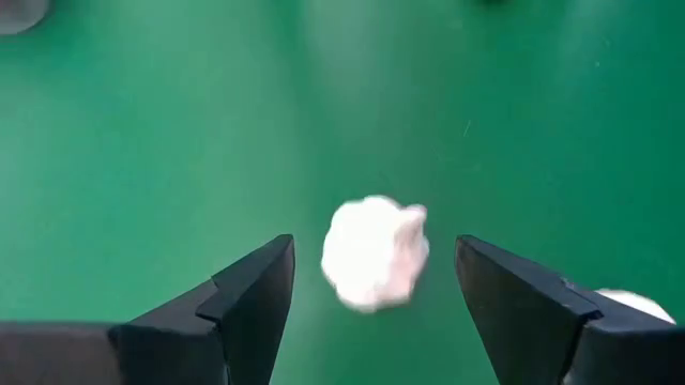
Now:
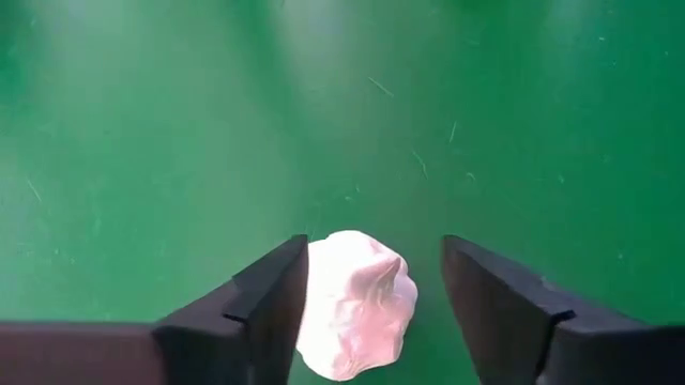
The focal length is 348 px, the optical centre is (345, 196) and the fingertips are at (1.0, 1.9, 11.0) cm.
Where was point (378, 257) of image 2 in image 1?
[402, 214]
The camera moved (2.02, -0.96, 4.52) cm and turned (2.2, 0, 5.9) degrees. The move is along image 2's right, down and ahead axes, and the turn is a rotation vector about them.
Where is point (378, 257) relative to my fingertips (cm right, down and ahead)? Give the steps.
Match in image 1: (402, 214)
Lens distortion: small
Without the rotation = (402, 214) rotated by (-2.2, 0, -5.9) degrees = (404, 221)
Parallax in y = 221 - 257 = -36 px
Pixels from centre = 221 - 196 = 25 px
Depth = (focal length × move down - pixels from centre × move ahead) / parallax = (348 × (-0.96) - 25 × 4.52) / (-36) = (-334.08 - 113) / (-36) = -447.08 / (-36) = 12.4 cm
Right of the camera = (x - centre x) × depth / focal length = (378 - 345) × 12.4 / 348 = 1.2 cm
Down from the camera = (y - centre y) × depth / focal length = (257 - 196) × 12.4 / 348 = 2.2 cm
Offset = (right, down, depth) - fingertips = (1.2, 2.2, 12.4) - (1.0, 1.9, 11.0) = (0.2, 0.3, 1.4) cm
Would the fingertips close on that exact spot? maybe
